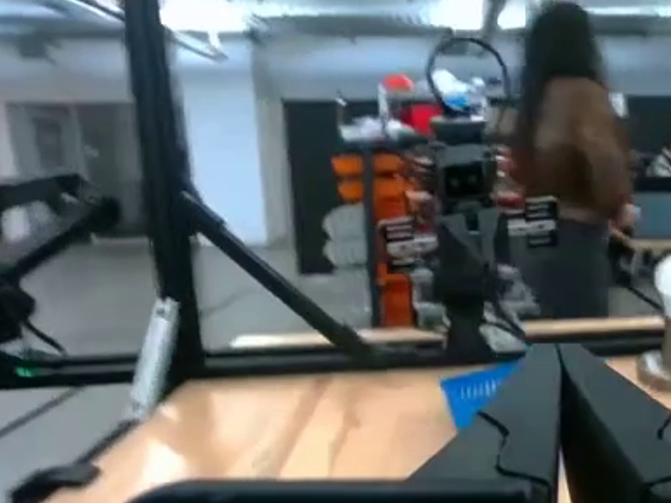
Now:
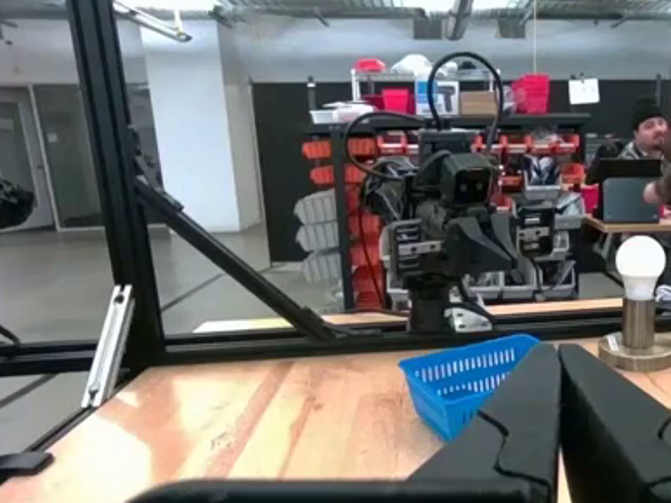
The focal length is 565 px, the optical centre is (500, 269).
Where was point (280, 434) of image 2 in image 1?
[319, 452]
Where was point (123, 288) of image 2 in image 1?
[165, 301]
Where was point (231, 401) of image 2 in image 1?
[271, 417]
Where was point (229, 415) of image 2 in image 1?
[269, 431]
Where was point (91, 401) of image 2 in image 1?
[134, 414]
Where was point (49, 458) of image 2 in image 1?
[96, 471]
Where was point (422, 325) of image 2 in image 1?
[458, 343]
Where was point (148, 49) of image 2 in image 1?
[184, 69]
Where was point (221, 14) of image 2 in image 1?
[256, 35]
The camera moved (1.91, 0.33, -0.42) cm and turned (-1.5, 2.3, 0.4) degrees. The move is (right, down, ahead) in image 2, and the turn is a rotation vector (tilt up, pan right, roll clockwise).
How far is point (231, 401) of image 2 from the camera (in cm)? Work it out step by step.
Same point in image 1: (271, 417)
Lens distortion: small
Without the rotation = (271, 417) rotated by (1.5, -2.3, -0.4) degrees = (247, 405)
Shift in x = 247 - 231 = 16 px
Pixels from centre = 247 - 500 = -253 px
Depth = (focal length * move right - pixels from centre * move ahead) / shift = (565 * 1.91 - (-253) * (-0.42)) / 16 = (1079.15 - 106.26) / 16 = 972.89 / 16 = 60.8 cm
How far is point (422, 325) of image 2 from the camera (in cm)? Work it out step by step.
Same point in image 1: (458, 343)
Lens distortion: small
Without the rotation = (458, 343) rotated by (1.5, -2.3, -0.4) degrees = (436, 329)
Shift in x = 436 - 422 = 14 px
Pixels from centre = 436 - 500 = -64 px
Depth = (focal length * move right - pixels from centre * move ahead) / shift = (565 * 1.91 - (-64) * (-0.42)) / 14 = (1079.15 - 26.88) / 14 = 1052.27 / 14 = 75.2 cm
